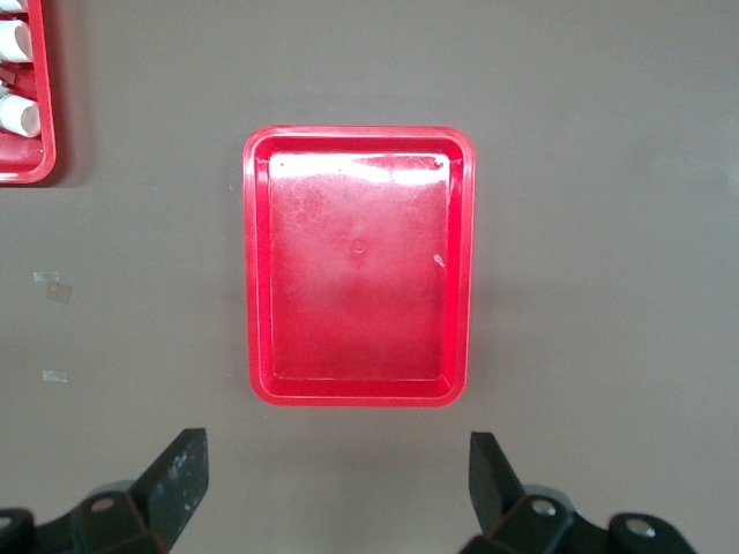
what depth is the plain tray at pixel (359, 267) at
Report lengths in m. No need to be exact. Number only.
0.55
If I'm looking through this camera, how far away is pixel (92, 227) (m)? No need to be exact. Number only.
0.55
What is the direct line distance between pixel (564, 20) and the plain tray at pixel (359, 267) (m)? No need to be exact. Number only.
0.37
